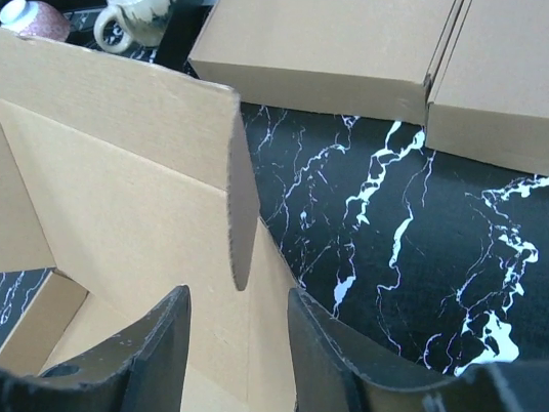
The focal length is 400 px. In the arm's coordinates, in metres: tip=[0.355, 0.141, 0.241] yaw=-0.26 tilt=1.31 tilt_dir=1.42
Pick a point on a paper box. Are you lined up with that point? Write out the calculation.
Paper box: at (499, 92)
Where the gripper would land, going straight down: (337, 365)
Gap right in the picture ≈ 0.153 m
Gap up in the picture ≈ 0.187 m
Picture right, in the arm's axes = (cos(yaw), sin(yaw)) = (cos(-0.26), sin(-0.26)) = (0.966, -0.257)
Picture up, in the arm's axes = (-sin(yaw), cos(yaw)) = (0.257, 0.966)
Move = gap right · picture right + gap up · picture up = 0.153 · (0.966, -0.257) + 0.187 · (0.257, 0.966) = (0.196, 0.141) m
Goal = tip + move = (0.355, 0.141) + (0.196, 0.141) = (0.551, 0.282) m
Length of the move = √(0.196² + 0.141²) = 0.241 m
Lined up (within 0.02 m)? 0.241 ≥ 0.02, so no
